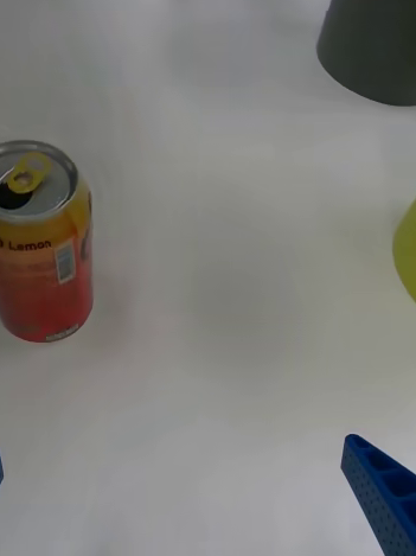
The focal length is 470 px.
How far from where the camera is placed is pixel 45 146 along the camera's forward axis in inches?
9.47

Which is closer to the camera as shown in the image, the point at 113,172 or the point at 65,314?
the point at 65,314

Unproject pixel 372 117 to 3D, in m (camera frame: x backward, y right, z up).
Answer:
(-0.547, 0.183, 0.177)

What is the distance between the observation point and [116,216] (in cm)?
38.4

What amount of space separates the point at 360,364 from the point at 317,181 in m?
0.194

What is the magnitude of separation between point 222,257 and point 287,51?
34.6 cm

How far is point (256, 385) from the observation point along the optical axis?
32.3 cm

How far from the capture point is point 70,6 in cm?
55.5

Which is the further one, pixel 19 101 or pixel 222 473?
pixel 19 101

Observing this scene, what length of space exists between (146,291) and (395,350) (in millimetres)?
197

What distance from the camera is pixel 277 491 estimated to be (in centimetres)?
28.3

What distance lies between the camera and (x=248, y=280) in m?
0.377

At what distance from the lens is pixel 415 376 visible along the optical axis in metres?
0.356

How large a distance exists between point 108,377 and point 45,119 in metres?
0.265

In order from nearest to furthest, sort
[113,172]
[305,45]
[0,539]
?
[0,539], [113,172], [305,45]

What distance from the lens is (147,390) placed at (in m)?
0.301

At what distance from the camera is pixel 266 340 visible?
0.347 m

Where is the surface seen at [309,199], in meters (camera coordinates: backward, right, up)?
(-0.449, 0.094, 0.072)

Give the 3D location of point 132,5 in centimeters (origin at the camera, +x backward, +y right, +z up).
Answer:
(-58.5, -9.3, 33.1)

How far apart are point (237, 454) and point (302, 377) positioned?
0.077 meters

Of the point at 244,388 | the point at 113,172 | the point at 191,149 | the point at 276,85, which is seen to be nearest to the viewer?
the point at 244,388

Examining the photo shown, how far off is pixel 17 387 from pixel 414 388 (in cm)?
28.1

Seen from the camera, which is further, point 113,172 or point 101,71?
point 101,71
